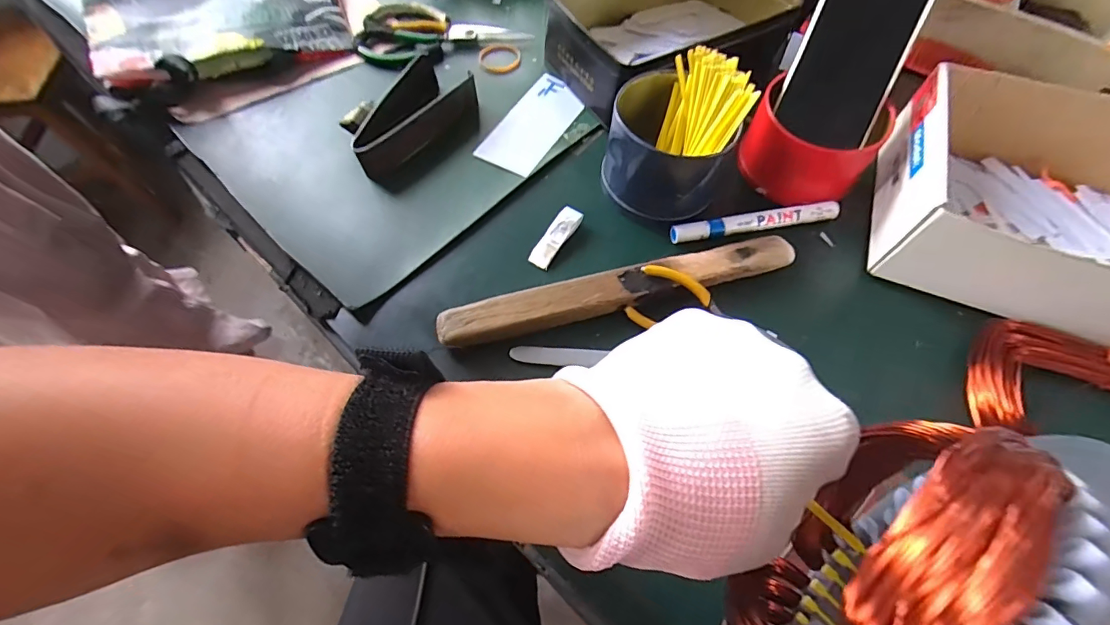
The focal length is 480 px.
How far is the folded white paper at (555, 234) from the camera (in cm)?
39.5
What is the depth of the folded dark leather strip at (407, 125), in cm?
44.3
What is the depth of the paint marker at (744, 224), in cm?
39.8
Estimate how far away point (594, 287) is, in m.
0.35
